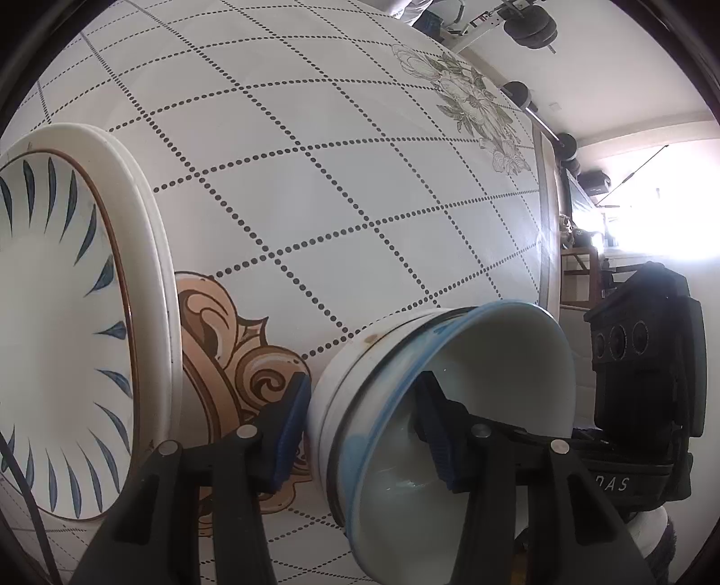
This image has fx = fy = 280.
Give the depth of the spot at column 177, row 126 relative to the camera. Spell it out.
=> One hundred four millimetres
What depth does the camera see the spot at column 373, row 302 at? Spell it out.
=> One hundred sixty-one millimetres
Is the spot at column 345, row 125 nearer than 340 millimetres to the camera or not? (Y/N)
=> Y
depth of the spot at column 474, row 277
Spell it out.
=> One hundred ninety-nine millimetres
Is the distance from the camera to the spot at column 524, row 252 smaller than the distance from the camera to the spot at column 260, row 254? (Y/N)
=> N
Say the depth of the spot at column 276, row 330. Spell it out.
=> One hundred thirty-seven millimetres
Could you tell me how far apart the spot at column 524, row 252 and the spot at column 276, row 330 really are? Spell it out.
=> Two hundred thirty-seven millimetres
